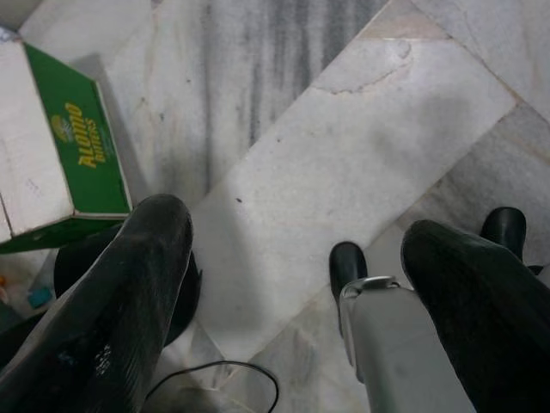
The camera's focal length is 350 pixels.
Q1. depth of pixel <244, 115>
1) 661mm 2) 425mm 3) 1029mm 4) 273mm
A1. 1)

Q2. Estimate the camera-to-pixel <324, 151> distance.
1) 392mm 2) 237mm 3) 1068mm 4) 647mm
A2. 4)

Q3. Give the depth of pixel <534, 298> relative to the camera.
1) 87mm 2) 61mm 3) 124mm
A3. 2)

